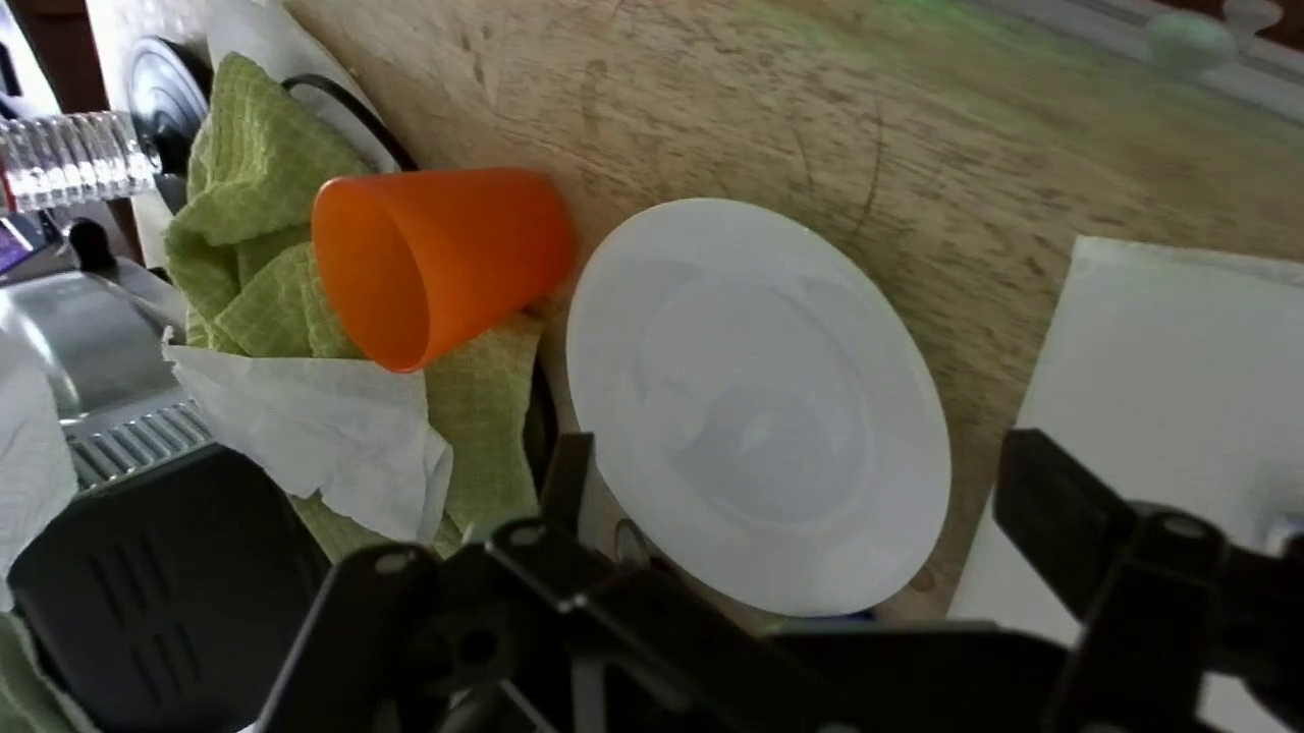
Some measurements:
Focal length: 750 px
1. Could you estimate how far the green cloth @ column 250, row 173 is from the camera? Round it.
0.39 metres.
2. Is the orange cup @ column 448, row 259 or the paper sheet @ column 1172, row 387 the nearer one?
The paper sheet.
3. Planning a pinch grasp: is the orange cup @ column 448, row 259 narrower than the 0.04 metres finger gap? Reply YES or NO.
NO.
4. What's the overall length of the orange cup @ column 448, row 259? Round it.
0.11 metres.
